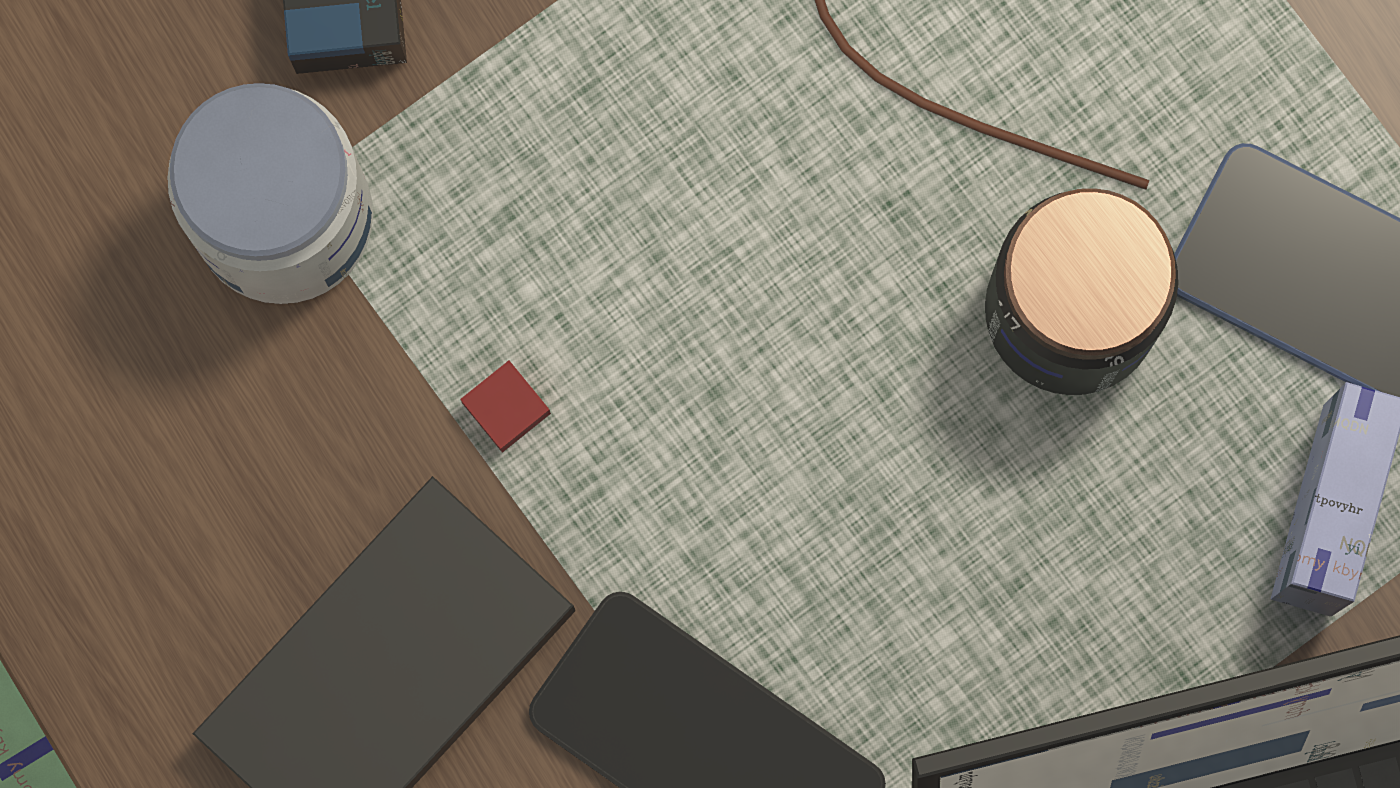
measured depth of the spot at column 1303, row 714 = 1.72 metres.
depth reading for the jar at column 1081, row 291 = 1.77 metres.
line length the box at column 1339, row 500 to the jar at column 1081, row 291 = 0.14 metres.
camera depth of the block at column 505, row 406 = 1.85 metres.
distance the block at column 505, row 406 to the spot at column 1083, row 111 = 0.28 metres.
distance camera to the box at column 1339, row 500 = 1.79 metres.
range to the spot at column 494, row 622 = 1.83 metres.
